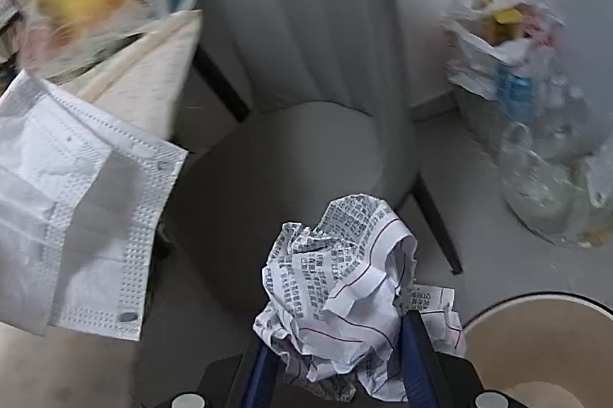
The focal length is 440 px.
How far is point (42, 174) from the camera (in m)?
0.151
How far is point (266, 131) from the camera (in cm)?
85.4
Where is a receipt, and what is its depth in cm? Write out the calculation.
Location: (337, 280)
Endpoints: (281, 357), (415, 261)
Size in pixels = sqrt((415 - 281)^2 + (357 - 261)^2) = 165 px
Real size ≈ 4.3 cm
Depth = focal length * real size / size in pixels = 440 * 4.3 / 165 = 11.5 cm
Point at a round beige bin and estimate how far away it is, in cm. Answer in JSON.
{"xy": [558, 353], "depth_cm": 49.4}
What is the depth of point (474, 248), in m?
1.011
